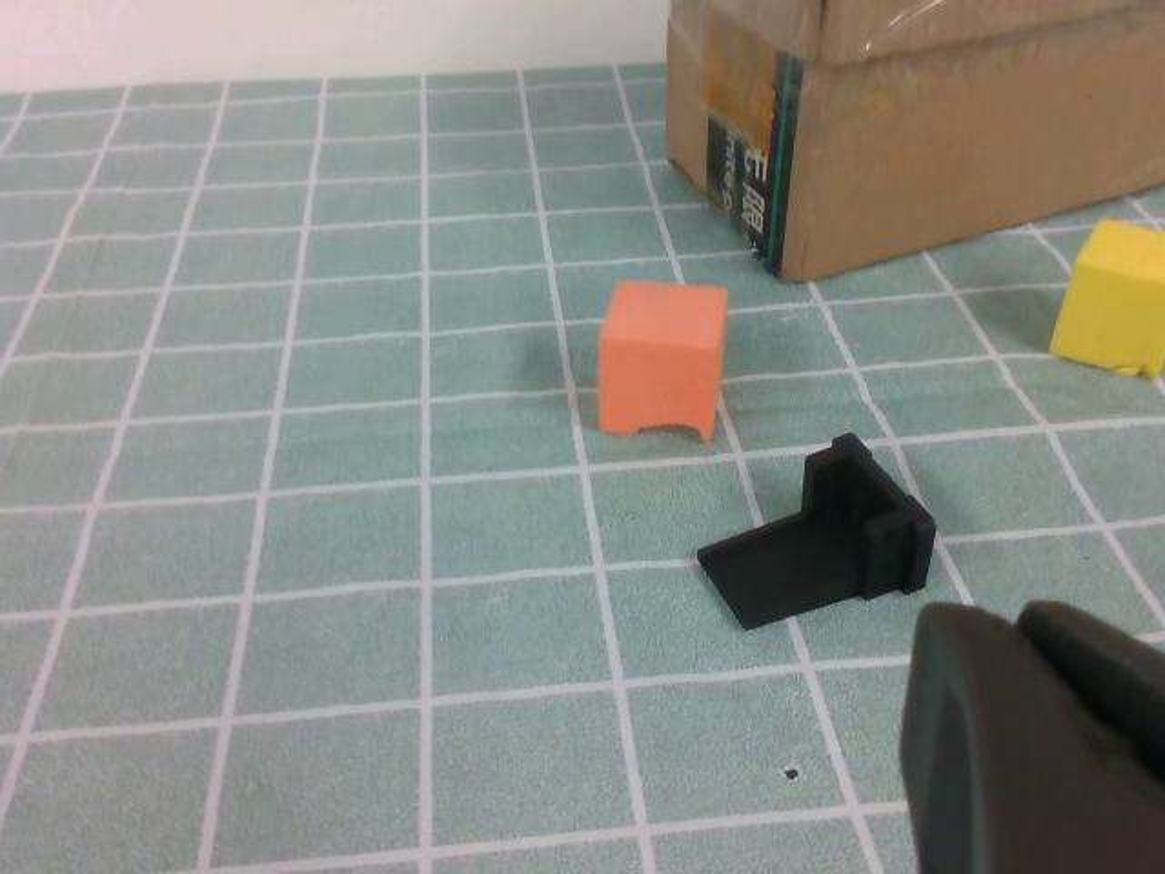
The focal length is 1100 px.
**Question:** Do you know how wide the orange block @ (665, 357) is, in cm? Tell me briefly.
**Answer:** Width-wise, the orange block @ (665, 357) comes in at 3.8 cm.

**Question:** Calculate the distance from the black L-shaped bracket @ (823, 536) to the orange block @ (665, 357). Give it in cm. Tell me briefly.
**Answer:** The Euclidean distance from the black L-shaped bracket @ (823, 536) to the orange block @ (665, 357) measures 7.0 cm.

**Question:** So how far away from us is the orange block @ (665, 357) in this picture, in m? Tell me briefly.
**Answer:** The distance from the camera to the orange block @ (665, 357) is 0.329 m.

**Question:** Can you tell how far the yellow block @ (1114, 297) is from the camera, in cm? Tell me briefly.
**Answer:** Looking through the camera, the yellow block @ (1114, 297) is about 35.5 cm away.

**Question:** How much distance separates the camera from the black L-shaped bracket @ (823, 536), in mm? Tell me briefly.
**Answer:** In camera coordinates, the black L-shaped bracket @ (823, 536) has a depth of 309 mm.

